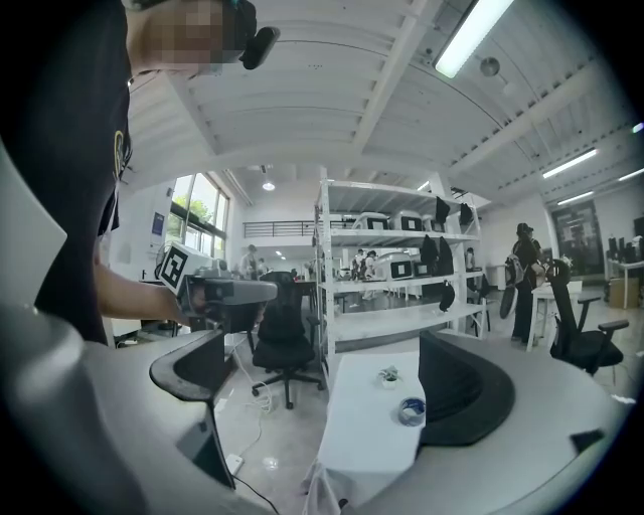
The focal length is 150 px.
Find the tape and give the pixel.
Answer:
(410, 410)

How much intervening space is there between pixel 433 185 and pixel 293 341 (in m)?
2.936

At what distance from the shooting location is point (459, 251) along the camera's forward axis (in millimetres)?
1729

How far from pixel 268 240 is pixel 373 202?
18.412ft

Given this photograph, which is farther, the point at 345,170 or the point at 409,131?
the point at 345,170

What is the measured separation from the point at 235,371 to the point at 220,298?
1.882 meters

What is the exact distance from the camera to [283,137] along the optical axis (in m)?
1.589

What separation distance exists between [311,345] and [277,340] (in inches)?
13.51

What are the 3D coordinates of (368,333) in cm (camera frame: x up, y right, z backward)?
(-56.8, 36.7, -107.3)

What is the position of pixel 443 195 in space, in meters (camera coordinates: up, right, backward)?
(0.961, 1.848, -1.846)

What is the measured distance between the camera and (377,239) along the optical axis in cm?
139.1

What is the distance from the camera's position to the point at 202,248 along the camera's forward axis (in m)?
4.087

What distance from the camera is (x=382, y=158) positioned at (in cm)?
178.3

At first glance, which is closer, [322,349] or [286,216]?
[322,349]

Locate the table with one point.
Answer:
(363, 433)

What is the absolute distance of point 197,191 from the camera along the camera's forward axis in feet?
12.056

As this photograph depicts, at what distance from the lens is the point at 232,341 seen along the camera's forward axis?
1629 millimetres

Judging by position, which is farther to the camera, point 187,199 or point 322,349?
point 187,199

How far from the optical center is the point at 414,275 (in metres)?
1.349
